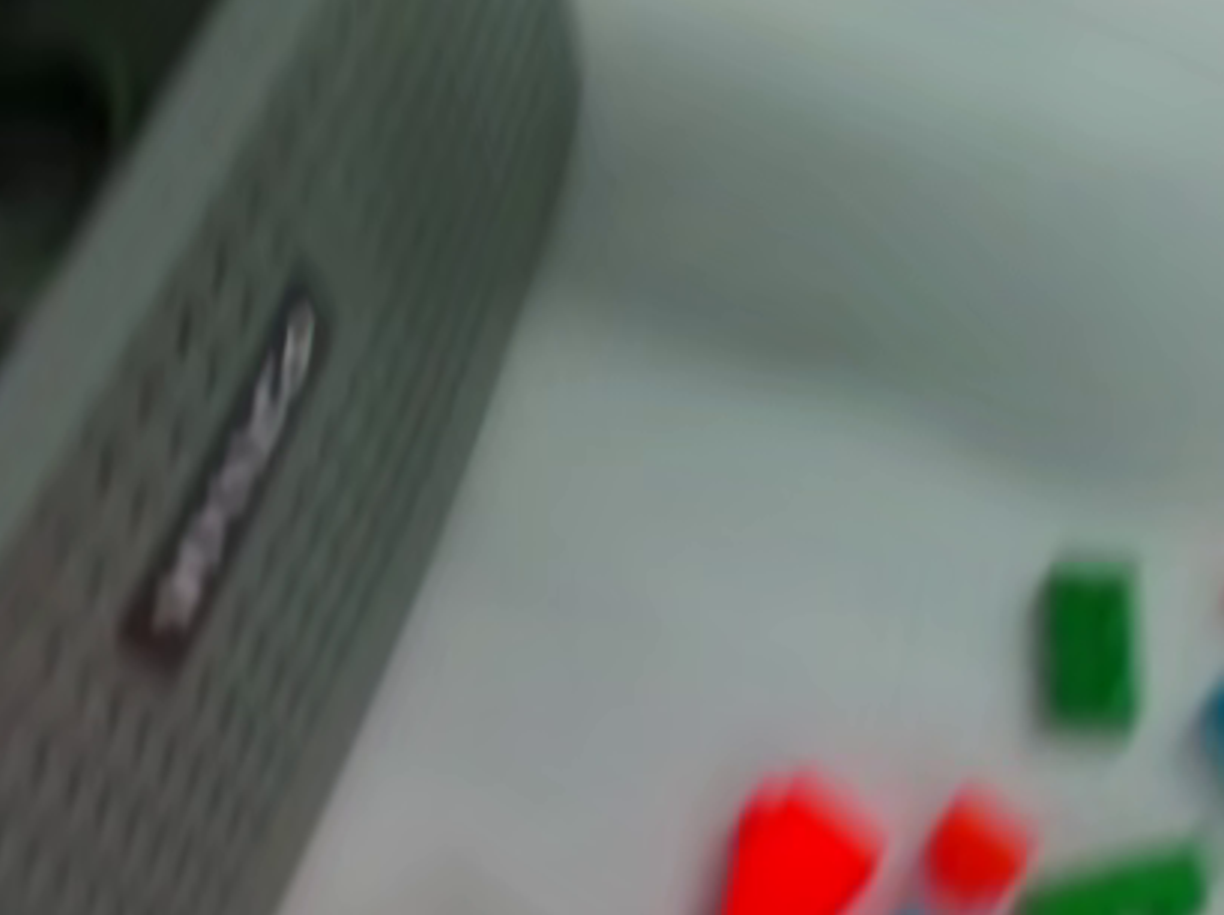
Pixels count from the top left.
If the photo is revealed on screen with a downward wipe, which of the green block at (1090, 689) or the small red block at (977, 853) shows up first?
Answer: The green block
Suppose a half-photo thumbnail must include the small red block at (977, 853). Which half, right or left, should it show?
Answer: Right
